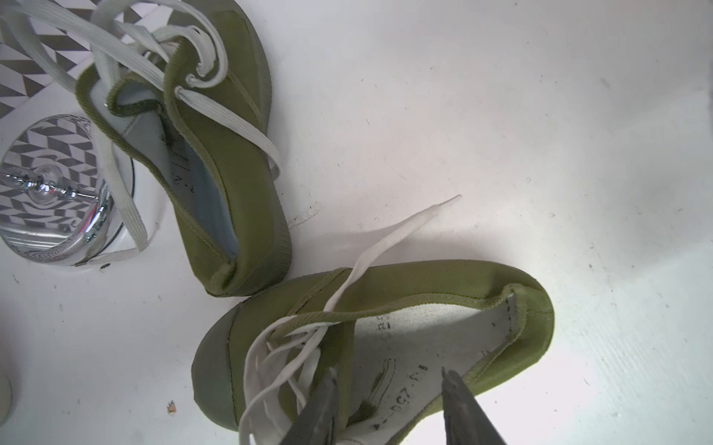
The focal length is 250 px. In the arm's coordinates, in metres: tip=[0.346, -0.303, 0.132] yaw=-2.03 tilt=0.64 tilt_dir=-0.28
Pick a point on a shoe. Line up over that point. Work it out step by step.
Shoe: at (384, 323)
Spot straight below the gripper: (386, 320)
Offset right in the image ≈ -0.001 m
Offset up in the image ≈ -0.003 m
Image right, in the arm's axes = (cos(yaw), sin(yaw)) = (cos(-2.03), sin(-2.03)) = (-0.443, -0.896)
Image up, in the arm's axes = (-sin(yaw), cos(yaw)) = (0.896, -0.443)
Move = offset right · image right + offset up · image up = -0.001 · (-0.443, -0.896) + (-0.003) · (0.896, -0.443) = (-0.002, 0.002) m
Target = tip + move = (0.346, -0.303) + (-0.002, 0.002) = (0.344, -0.301) m
Length of the move = √((-0.002)² + 0.002²) = 0.003 m
Lined up before the move (within 0.02 m)? 0.003 < 0.02, so yes
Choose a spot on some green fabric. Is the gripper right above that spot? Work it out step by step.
Green fabric: at (476, 284)
Spot straight below the gripper: (386, 320)
Offset right in the image ≈ 0.060 m
Offset up in the image ≈ 0.027 m
Image right, in the arm's axes = (cos(yaw), sin(yaw)) = (cos(-2.03), sin(-2.03)) = (-0.443, -0.896)
Image up, in the arm's axes = (-sin(yaw), cos(yaw)) = (0.896, -0.443)
Move = offset right · image right + offset up · image up = 0.060 · (-0.443, -0.896) + 0.027 · (0.896, -0.443) = (-0.002, -0.066) m
Target = tip + move = (0.346, -0.303) + (-0.002, -0.066) = (0.344, -0.369) m
Length of the move = √((-0.002)² + (-0.066)²) = 0.066 m
Lined up (within 0.02 m)? 0.066 ≥ 0.02, so no
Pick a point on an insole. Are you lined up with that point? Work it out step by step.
Insole: at (409, 342)
Spot straight below the gripper: (386, 320)
Offset right in the image ≈ 0.018 m
Offset up in the image ≈ -0.016 m
Image right, in the arm's axes = (cos(yaw), sin(yaw)) = (cos(-2.03), sin(-2.03)) = (-0.443, -0.896)
Image up, in the arm's axes = (-sin(yaw), cos(yaw)) = (0.896, -0.443)
Move = offset right · image right + offset up · image up = 0.018 · (-0.443, -0.896) + (-0.016) · (0.896, -0.443) = (-0.022, -0.009) m
Target = tip + move = (0.346, -0.303) + (-0.022, -0.009) = (0.324, -0.312) m
Length of the move = √((-0.022)² + (-0.009)²) = 0.024 m
Lined up (within 0.02 m)? 0.024 ≥ 0.02, so no
